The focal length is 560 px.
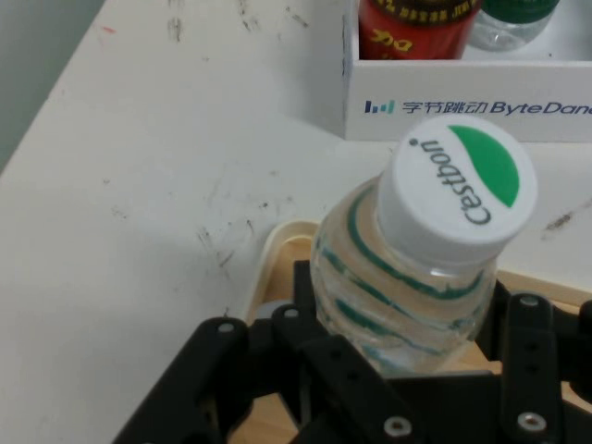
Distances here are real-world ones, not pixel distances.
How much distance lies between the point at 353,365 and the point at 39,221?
30.5 centimetres

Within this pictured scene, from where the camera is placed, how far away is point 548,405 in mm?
99

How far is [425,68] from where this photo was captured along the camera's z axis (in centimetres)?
30.3

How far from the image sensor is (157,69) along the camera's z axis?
15.72 inches

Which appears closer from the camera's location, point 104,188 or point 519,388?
point 519,388

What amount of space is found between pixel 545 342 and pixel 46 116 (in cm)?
36.3

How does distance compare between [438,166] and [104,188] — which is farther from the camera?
[104,188]

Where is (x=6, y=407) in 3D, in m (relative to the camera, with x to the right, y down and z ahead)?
(-0.164, 0.106, 0.319)

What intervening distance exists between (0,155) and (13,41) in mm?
89

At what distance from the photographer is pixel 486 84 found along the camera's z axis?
31.5 centimetres

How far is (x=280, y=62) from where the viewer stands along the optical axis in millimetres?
398

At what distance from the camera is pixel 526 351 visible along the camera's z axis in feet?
0.382

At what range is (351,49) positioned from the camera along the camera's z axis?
0.308 meters

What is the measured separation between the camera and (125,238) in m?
0.353

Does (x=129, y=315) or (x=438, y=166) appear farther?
(x=129, y=315)

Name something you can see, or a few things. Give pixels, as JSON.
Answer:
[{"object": "bottle", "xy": [416, 268]}]

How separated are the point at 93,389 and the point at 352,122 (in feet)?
0.724

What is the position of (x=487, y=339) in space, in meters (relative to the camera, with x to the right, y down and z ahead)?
(0.055, 0.034, 0.163)
